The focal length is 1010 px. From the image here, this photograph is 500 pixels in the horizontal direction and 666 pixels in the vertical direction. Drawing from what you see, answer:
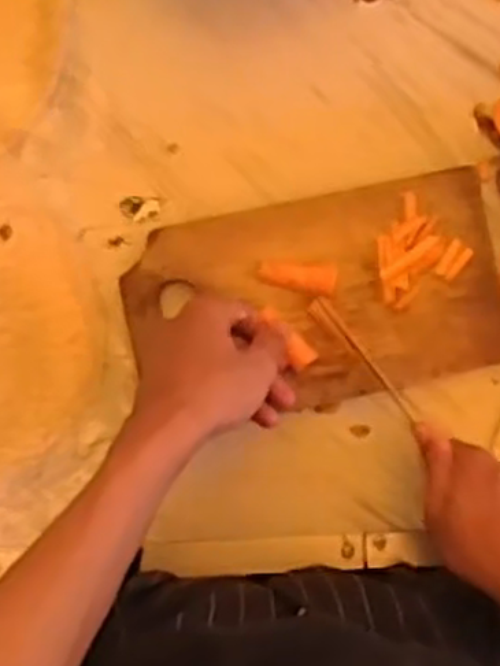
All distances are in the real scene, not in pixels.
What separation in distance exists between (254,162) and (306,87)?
0.198ft

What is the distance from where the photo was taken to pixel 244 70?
692 mm

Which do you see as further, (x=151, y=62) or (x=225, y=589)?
(x=151, y=62)

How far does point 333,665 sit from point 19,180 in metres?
0.40

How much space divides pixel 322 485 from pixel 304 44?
0.29m

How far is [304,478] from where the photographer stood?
0.68 meters

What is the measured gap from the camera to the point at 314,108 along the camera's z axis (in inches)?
27.21

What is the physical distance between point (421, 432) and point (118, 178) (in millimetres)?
258

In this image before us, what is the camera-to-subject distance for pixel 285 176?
692 mm

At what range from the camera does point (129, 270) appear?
67.1 cm

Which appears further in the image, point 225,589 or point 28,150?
point 28,150

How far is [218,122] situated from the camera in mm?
690

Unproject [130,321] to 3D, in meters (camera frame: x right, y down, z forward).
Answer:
(-0.076, -0.006, 0.666)

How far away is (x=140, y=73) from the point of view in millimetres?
688

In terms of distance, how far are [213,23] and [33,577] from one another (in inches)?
15.75

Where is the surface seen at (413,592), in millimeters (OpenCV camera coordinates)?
(95, 152, 576)

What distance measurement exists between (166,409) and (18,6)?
0.31 metres

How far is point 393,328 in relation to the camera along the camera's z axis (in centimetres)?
67.2

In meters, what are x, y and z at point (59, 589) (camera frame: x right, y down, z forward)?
(-0.084, 0.114, 0.447)

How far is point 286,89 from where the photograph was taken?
0.69 meters
